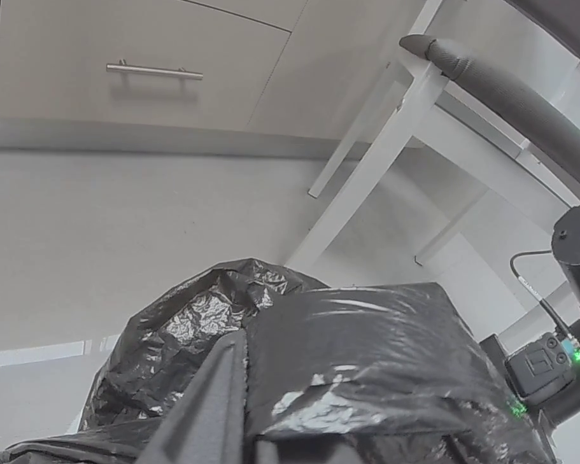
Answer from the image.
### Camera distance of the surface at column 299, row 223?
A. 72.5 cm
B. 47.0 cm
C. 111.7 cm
A

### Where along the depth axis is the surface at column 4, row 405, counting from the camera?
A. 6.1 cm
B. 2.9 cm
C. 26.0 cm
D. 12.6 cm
C

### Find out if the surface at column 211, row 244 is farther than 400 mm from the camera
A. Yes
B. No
A

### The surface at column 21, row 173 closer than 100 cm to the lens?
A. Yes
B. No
A

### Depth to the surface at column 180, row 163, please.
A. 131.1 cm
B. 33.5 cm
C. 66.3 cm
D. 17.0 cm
C

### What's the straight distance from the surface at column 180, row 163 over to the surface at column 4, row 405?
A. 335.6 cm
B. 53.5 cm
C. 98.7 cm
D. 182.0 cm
B

